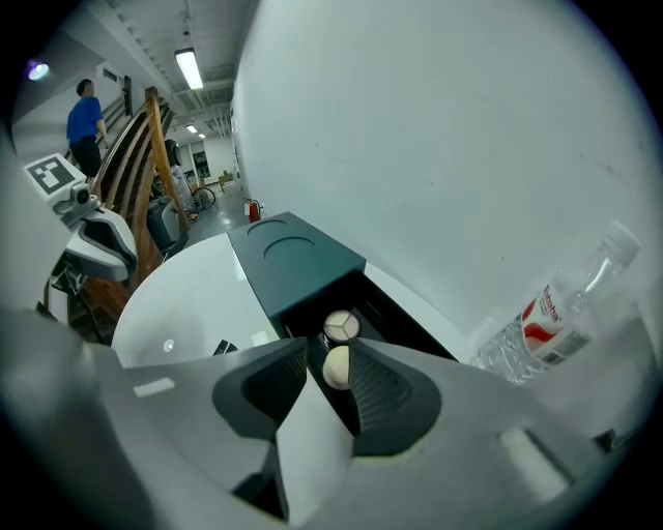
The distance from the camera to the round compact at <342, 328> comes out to 0.189 metres.
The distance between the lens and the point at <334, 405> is 0.137 metres.
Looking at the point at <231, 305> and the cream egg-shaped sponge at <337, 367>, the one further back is the point at <231, 305>.
